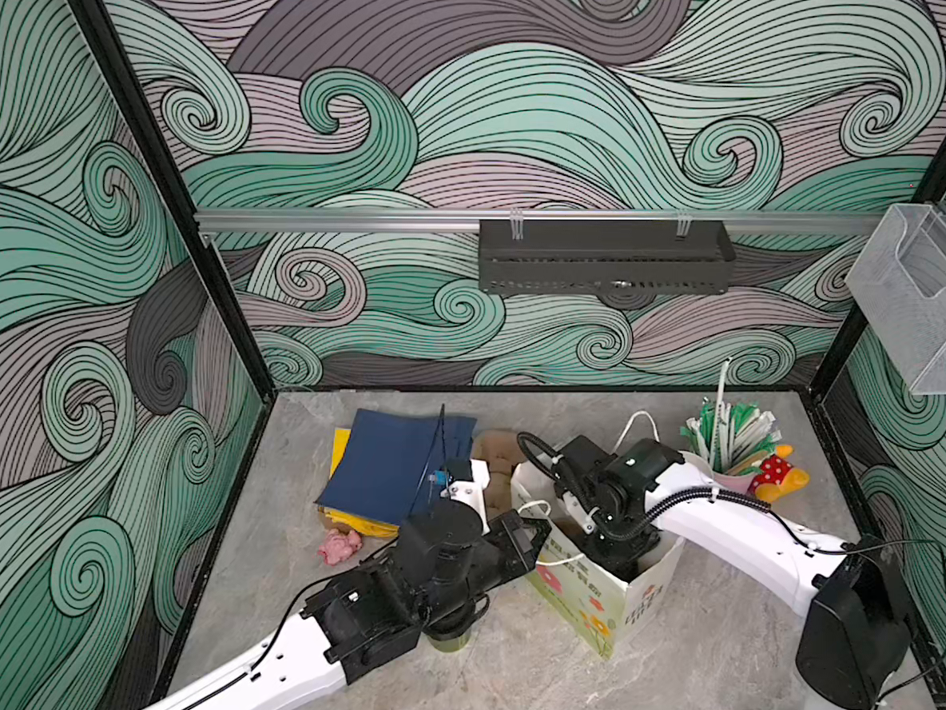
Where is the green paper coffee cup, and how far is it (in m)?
(460, 642), 0.846 m
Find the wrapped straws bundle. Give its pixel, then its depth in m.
(730, 436), 0.937 m
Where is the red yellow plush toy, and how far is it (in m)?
(777, 477), 1.022 m
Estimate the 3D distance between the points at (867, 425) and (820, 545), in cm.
75.5
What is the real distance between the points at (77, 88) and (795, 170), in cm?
102.2
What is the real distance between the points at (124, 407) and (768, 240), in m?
1.07
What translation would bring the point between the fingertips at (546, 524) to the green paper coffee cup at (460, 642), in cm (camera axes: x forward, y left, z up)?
14.8, 11.7, -19.4
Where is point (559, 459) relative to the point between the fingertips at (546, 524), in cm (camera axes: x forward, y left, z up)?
-1.3, -1.5, 7.9
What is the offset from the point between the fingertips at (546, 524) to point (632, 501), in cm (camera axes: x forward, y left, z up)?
-9.4, -8.5, 3.8
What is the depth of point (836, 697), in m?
0.50
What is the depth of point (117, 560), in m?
0.82
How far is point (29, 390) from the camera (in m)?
0.67
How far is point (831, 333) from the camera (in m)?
1.18
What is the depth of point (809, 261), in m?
1.05
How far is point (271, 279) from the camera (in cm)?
107.9
